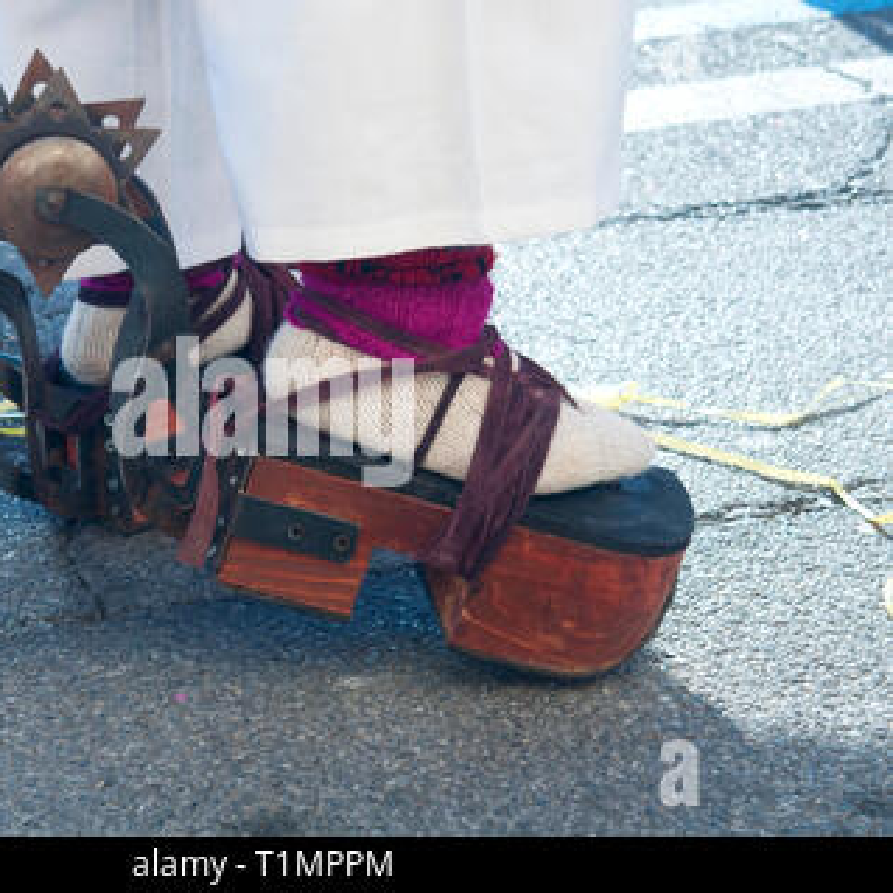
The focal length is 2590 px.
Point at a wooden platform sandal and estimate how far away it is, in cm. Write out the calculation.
Position in the image: (452, 527)
Opposite edges: (200, 477), (681, 561)
Size in the image = √((681 - 200)² + (561 - 477)²) = 488 px
Physical size ≈ 29.1 cm
Depth = focal length × physical size / size in the image = 2590 × 29.1 / 488 = 154.4 cm
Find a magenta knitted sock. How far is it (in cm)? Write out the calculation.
Position in the image: (404, 298)
Opposite edges: (289, 303), (494, 292)
Size in the image = √((494 - 289)² + (303 - 292)²) = 205 px
Physical size ≈ 12.2 cm
Depth = focal length × physical size / size in the image = 2590 × 12.2 / 205 = 154.1 cm
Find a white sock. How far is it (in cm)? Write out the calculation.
Position in the image: (463, 421)
Opposite edges: (264, 370), (648, 466)
Size in the image = √((648 - 264)² + (466 - 370)²) = 396 px
Physical size ≈ 23.7 cm
Depth = focal length × physical size / size in the image = 2590 × 23.7 / 396 = 155.0 cm
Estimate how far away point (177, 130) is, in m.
1.73
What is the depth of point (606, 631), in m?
1.54
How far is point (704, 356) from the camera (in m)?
2.03
